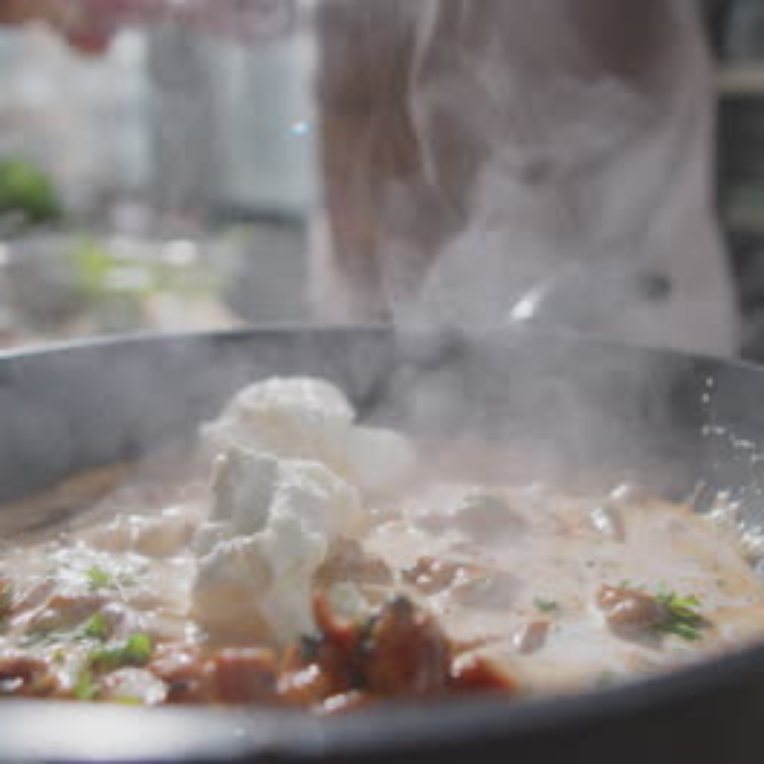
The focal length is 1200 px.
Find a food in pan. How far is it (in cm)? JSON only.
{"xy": [305, 580], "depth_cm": 25.1}
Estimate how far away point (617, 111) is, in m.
0.458
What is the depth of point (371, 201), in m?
0.410
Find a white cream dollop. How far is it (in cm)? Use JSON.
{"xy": [311, 432], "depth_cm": 30.7}
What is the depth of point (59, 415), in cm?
33.8
